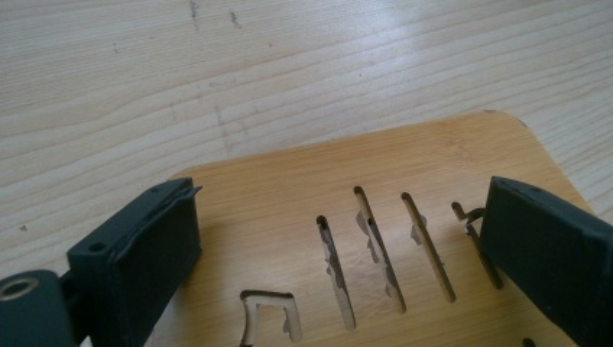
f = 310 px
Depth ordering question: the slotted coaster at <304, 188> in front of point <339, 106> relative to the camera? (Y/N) Y
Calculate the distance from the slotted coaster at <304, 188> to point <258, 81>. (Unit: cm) 6.6 centimetres
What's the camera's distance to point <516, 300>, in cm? 9.1 centimetres
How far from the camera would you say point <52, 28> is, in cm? 17.0 centimetres
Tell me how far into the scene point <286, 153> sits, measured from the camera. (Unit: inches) 4.6 inches
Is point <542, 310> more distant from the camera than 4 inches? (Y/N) N
